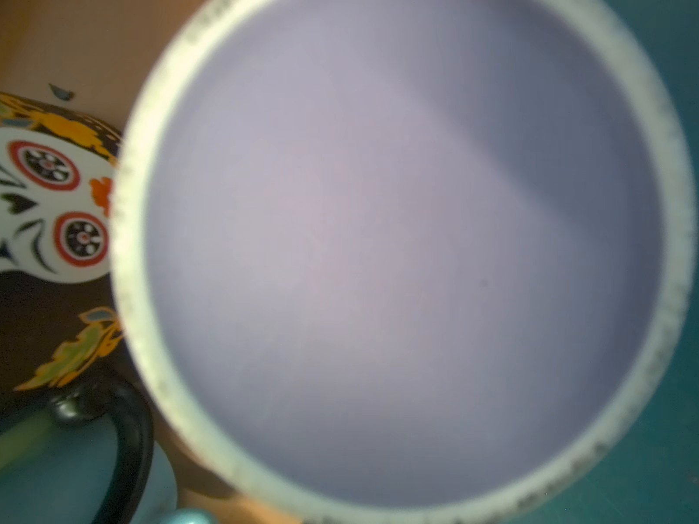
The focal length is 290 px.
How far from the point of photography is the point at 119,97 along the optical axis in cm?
12.7

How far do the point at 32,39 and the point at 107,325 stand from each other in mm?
118

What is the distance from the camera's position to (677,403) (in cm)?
12.5

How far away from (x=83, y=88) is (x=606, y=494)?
0.29 metres

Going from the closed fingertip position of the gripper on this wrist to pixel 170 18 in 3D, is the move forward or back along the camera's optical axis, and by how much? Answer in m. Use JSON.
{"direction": "forward", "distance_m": 0.022}

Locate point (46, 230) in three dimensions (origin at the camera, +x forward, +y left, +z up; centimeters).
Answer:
(8.2, 7.6, 0.8)

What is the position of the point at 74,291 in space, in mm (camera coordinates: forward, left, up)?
(86, 73, -7)

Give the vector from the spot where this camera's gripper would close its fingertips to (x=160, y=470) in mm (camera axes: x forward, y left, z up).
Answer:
(51, 95, -42)

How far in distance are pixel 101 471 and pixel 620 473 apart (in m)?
0.23

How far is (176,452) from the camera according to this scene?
0.15 meters

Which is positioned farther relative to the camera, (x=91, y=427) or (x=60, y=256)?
(x=91, y=427)

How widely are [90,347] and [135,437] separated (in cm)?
5.4

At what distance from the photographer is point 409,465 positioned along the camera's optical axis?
0.144ft

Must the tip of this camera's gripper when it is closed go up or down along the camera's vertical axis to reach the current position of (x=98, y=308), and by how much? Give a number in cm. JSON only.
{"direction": "up", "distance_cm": 3.3}

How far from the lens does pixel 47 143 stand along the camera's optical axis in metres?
0.09

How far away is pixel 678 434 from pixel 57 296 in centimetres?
24.2

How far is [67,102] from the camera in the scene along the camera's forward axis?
0.426 feet

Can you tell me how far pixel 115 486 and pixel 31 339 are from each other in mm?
79

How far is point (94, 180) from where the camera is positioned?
0.10 m

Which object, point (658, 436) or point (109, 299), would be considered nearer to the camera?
point (109, 299)

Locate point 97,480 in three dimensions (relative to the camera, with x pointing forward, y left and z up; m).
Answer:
(0.124, 0.093, -0.076)

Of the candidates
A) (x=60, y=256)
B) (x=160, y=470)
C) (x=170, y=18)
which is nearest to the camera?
(x=60, y=256)

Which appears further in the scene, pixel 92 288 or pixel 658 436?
pixel 658 436

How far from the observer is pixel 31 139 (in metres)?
0.09

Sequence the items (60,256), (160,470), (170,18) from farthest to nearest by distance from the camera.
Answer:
(160,470), (170,18), (60,256)

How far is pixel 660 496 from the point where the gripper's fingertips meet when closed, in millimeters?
158

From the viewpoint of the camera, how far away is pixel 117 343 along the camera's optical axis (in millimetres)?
112
